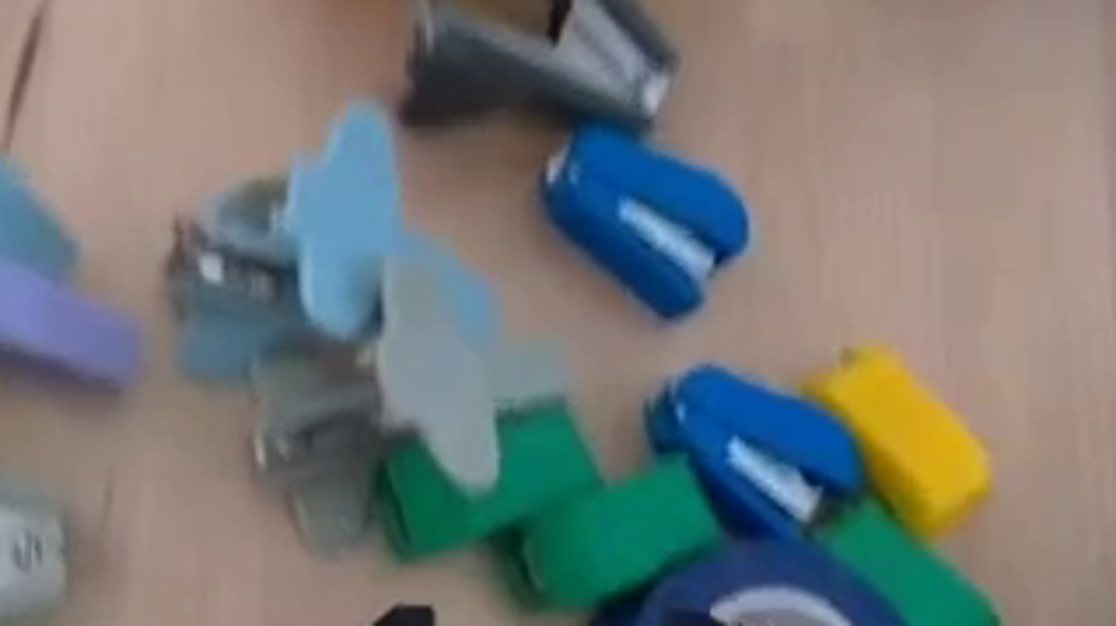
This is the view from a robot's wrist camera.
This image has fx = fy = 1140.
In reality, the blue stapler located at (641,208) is 1.0 inches wide.
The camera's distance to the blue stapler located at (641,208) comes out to 8.4 inches.
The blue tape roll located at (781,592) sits 7.8 inches from the camera.
